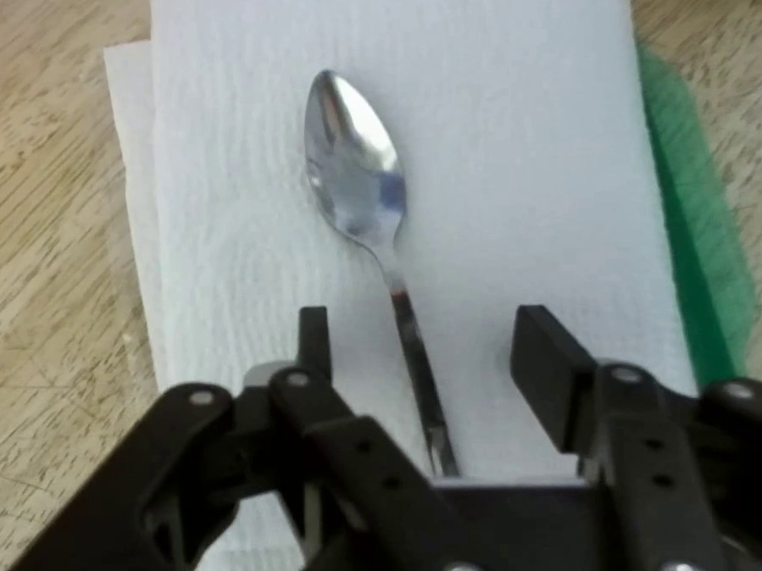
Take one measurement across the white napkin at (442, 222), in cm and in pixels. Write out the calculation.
Real span: about 15.4 cm
Endpoints: (137, 267), (658, 191)
Span in the image = sqrt((658 - 137)^2 + (267 - 191)^2) = 527 px
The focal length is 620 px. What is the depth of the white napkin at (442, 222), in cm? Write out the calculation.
Depth = focal length * real span / span in the image = 620 * 15.4 / 527 = 18.1 cm
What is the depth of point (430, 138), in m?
0.184
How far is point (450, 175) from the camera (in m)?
0.182
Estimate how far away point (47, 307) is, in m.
0.190
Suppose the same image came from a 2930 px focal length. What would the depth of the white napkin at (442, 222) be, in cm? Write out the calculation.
Depth = focal length * real span / span in the image = 2930 * 15.4 / 527 = 85.6 cm
